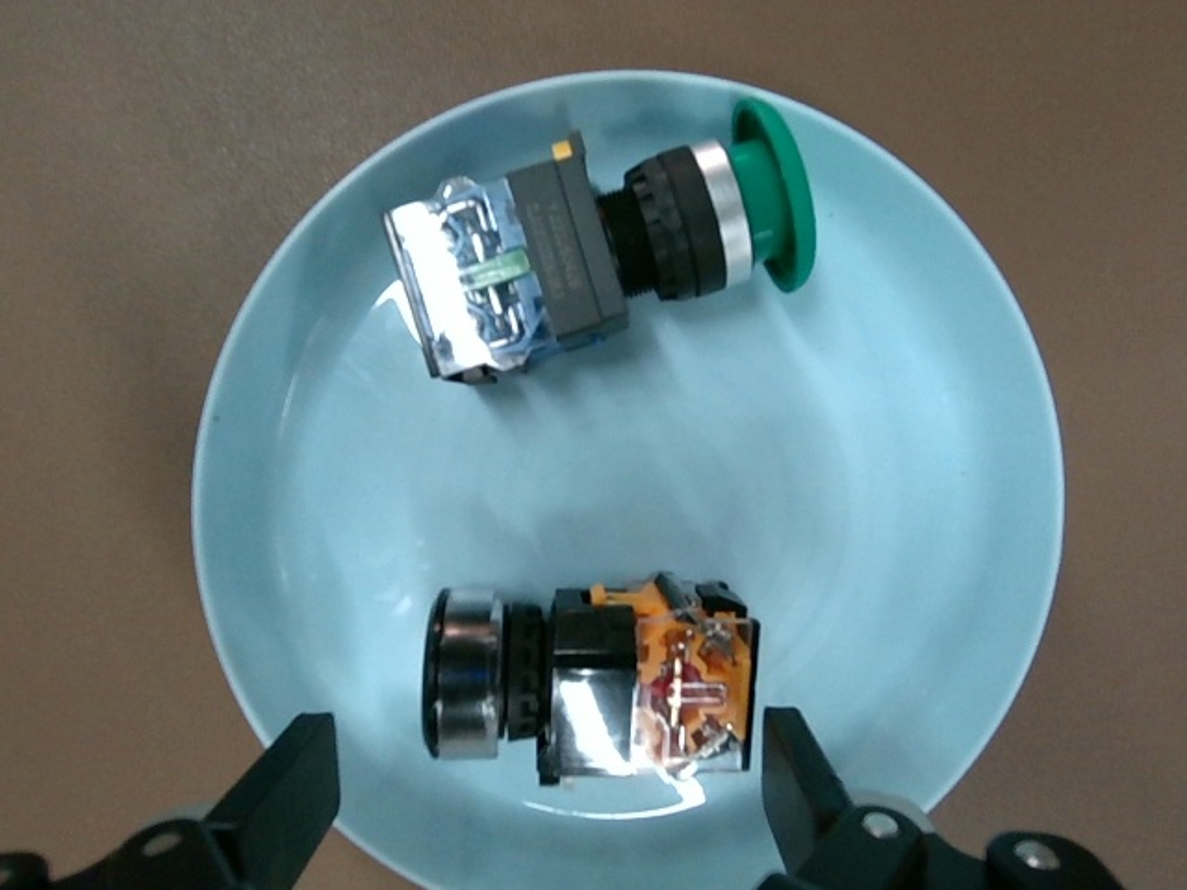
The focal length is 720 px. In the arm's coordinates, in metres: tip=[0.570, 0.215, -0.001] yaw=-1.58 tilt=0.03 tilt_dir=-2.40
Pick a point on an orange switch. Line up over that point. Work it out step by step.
Orange switch: pixel (592, 681)
Spot straight below the gripper: (554, 724)
Gap right in the picture ~ 0.009 m
Gap up in the picture ~ 0.019 m
Picture right, in the arm's axes = (cos(yaw), sin(yaw)) = (cos(-1.58), sin(-1.58)) = (-0.009, -1.000)
Picture up, in the arm's axes = (-sin(yaw), cos(yaw)) = (1.000, -0.009)
Move = gap right * picture right + gap up * picture up = 0.009 * (-0.009, -1.000) + 0.019 * (1.000, -0.009) = (0.019, -0.009) m
Target = tip + move = (0.570, 0.215) + (0.019, -0.009) = (0.589, 0.206) m
Distance to move = sqrt(0.019**2 + (-0.009)**2) = 0.021 m
Lined up before the move (within 0.02 m)? 0.021 >= 0.02, so no
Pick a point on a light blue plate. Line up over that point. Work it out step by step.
Light blue plate: pixel (872, 483)
Spot straight below the gripper: (554, 724)
Gap right in the picture ~ 0.076 m
Gap up in the picture ~ 0.053 m
Picture right, in the arm's axes = (cos(yaw), sin(yaw)) = (cos(-1.58), sin(-1.58)) = (-0.009, -1.000)
Picture up, in the arm's axes = (-sin(yaw), cos(yaw)) = (1.000, -0.009)
Move = gap right * picture right + gap up * picture up = 0.076 * (-0.009, -1.000) + 0.053 * (1.000, -0.009) = (0.052, -0.076) m
Target = tip + move = (0.570, 0.215) + (0.052, -0.076) = (0.622, 0.139) m
Distance to move = sqrt(0.052**2 + (-0.076)**2) = 0.092 m
Lined up before the move (within 0.02 m)? 0.092 >= 0.02, so no
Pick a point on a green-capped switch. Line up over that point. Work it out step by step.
Green-capped switch: pixel (585, 251)
Spot straight below the gripper: (554, 724)
Gap right in the picture ~ 0.009 m
Gap up in the picture ~ 0.102 m
Picture right, in the arm's axes = (cos(yaw), sin(yaw)) = (cos(-1.58), sin(-1.58)) = (-0.009, -1.000)
Picture up, in the arm's axes = (-sin(yaw), cos(yaw)) = (1.000, -0.009)
Move = gap right * picture right + gap up * picture up = 0.009 * (-0.009, -1.000) + 0.102 * (1.000, -0.009) = (0.102, -0.010) m
Target = tip + move = (0.570, 0.215) + (0.102, -0.010) = (0.672, 0.205) m
Distance to move = sqrt(0.102**2 + (-0.010)**2) = 0.102 m
Lined up before the move (within 0.02 m)? 0.102 >= 0.02, so no
